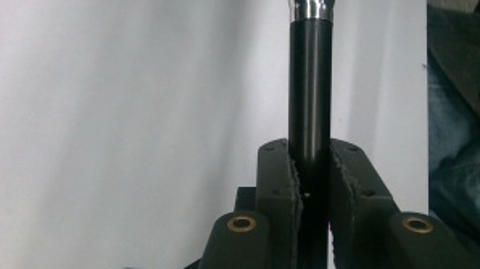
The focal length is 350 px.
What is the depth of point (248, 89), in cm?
18.1
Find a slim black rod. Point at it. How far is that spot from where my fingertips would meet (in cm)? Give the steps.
Where the fingertips would meet: pixel (307, 169), depth ≈ 11.4 cm
Slim black rod: pixel (311, 29), depth ≈ 8.6 cm
Forward = object depth − fingertip depth = 8.6 − 11.4 = -2.8 cm
Right of the fingertips ≈ -0.1 cm
Down from the fingertips ≈ -3.6 cm
Total distance = √(forward² + right² + down²) = √((-2.8)² + (-0.1)² + (-3.6)²) = 4.6 cm
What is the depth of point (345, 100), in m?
0.18
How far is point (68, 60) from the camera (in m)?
0.18
